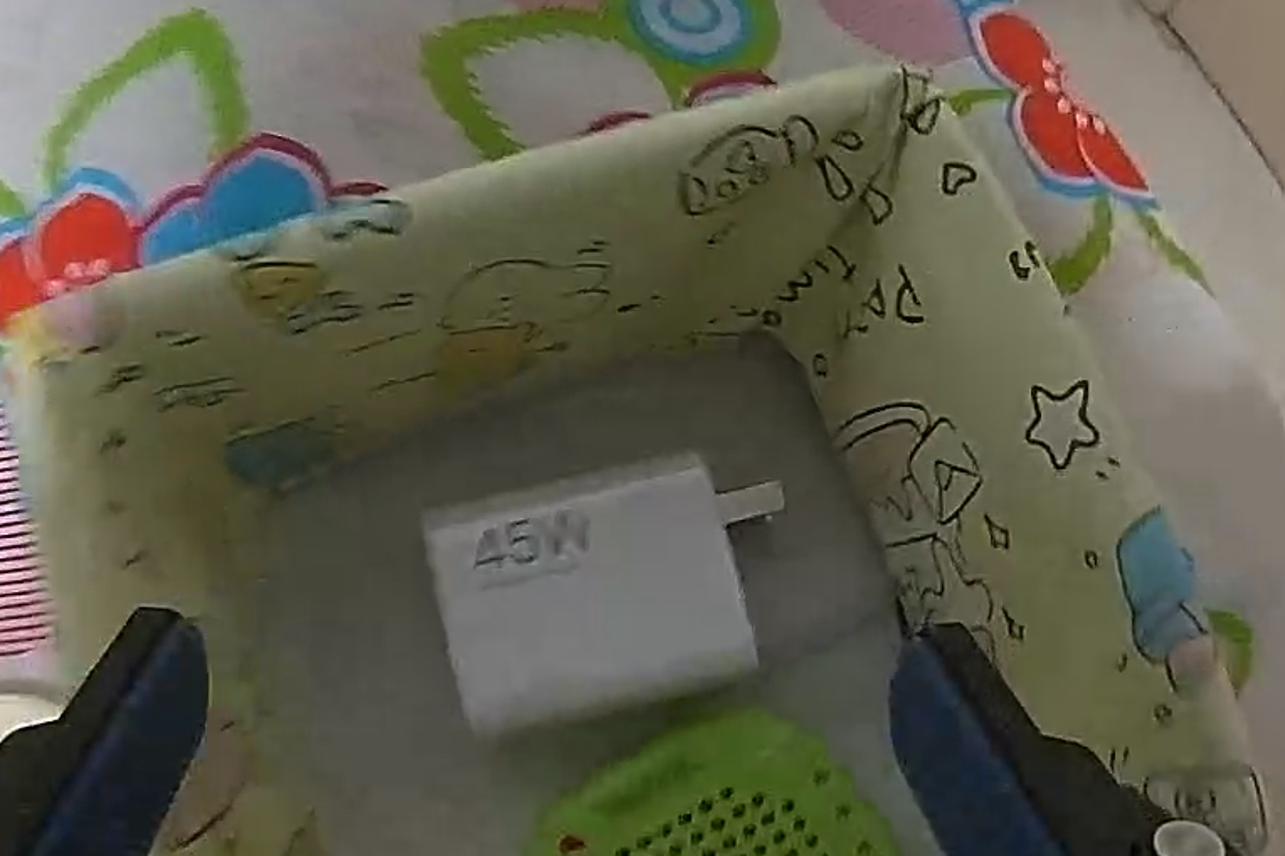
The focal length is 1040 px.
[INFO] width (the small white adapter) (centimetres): 6
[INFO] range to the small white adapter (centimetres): 19
